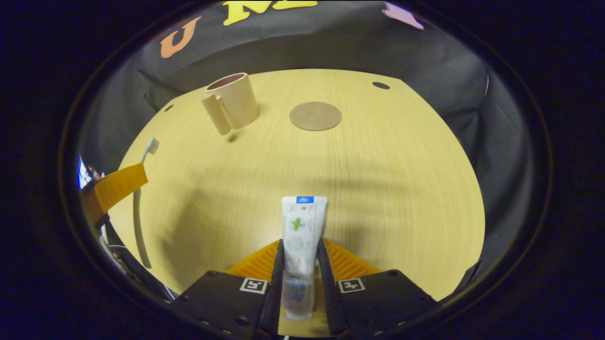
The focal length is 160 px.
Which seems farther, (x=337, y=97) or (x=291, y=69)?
(x=291, y=69)

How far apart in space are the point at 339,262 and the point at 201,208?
17.9cm

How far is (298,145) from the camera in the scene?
0.208 metres

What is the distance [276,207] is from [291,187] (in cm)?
3.1

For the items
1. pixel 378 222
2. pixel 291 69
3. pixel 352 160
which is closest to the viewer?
pixel 378 222

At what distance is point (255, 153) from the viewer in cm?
20.6

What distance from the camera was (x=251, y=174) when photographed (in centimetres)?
18.8

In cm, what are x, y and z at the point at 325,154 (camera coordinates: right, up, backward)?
(2.9, 3.0, -19.8)

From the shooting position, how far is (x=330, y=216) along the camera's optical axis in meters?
0.154

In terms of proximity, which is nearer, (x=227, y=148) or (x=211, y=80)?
(x=227, y=148)

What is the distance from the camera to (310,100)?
273 millimetres

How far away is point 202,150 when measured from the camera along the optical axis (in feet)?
0.721

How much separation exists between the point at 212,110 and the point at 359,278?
0.819ft

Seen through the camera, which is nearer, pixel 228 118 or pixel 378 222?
pixel 378 222

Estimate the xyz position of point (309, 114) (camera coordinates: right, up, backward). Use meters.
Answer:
(0.011, 0.117, -0.244)

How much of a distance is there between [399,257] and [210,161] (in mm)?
298

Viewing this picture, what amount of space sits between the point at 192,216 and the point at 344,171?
0.703ft

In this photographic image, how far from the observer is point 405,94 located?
303 millimetres

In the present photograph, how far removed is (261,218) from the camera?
15.7 cm

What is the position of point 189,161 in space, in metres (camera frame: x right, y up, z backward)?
(-0.199, 0.026, -0.210)

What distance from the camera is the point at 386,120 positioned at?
0.235m

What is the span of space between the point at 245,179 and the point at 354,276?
0.169 metres

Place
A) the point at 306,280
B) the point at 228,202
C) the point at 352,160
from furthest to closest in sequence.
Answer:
the point at 352,160, the point at 228,202, the point at 306,280
